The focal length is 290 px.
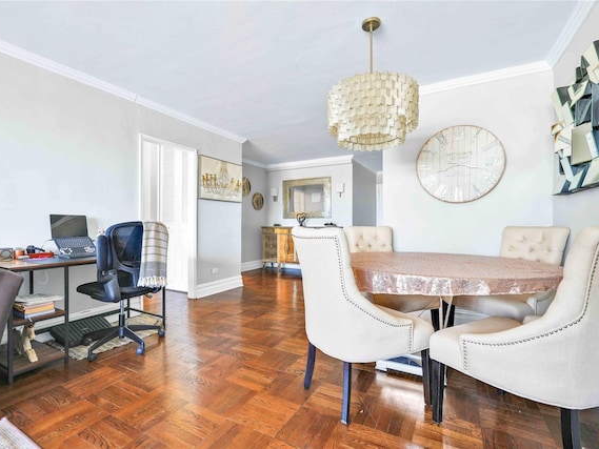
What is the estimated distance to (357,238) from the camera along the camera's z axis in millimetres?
2727

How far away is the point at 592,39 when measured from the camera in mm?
1922

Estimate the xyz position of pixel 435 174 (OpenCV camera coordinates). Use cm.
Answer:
(132, -49, 291)

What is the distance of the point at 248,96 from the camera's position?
3.08 metres

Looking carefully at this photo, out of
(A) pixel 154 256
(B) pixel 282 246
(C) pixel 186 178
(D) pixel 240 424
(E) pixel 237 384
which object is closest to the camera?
(D) pixel 240 424

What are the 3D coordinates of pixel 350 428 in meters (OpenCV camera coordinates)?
(0.24, 0.97, 1.41)

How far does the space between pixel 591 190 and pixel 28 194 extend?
4073mm

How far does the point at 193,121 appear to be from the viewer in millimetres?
3702

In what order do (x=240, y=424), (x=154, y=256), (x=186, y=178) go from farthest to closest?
(x=186, y=178) → (x=154, y=256) → (x=240, y=424)

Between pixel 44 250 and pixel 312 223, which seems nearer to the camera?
pixel 44 250

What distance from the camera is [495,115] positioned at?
273 centimetres

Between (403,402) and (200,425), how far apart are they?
1079 millimetres

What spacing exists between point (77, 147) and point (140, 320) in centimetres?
176

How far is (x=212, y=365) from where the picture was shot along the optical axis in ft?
6.58

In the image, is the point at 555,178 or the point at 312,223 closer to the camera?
the point at 555,178

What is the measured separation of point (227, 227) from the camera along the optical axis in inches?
171

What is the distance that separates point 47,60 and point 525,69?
13.3 ft

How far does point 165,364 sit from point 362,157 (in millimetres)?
4841

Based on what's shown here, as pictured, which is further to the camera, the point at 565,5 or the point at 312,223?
the point at 312,223

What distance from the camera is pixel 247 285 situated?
465 cm

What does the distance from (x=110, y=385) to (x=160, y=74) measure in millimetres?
2510

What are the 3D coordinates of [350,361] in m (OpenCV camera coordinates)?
(0.24, 0.65, 1.40)

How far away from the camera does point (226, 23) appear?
1.96 meters
